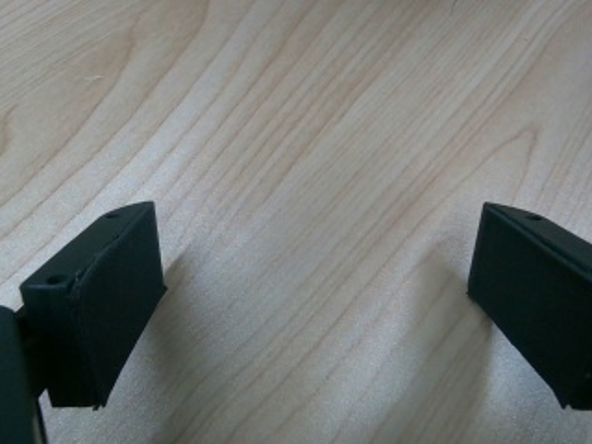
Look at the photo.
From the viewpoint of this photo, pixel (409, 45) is 141 mm away.
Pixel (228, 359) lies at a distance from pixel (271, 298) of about 18 mm.
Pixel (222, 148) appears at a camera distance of 120 mm.
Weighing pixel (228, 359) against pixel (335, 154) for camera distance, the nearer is pixel (228, 359).
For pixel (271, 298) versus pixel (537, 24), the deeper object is pixel (537, 24).
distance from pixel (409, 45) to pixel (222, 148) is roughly 77 mm
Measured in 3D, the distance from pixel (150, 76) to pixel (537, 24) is 139 mm.
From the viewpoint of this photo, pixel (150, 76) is 132 mm away.
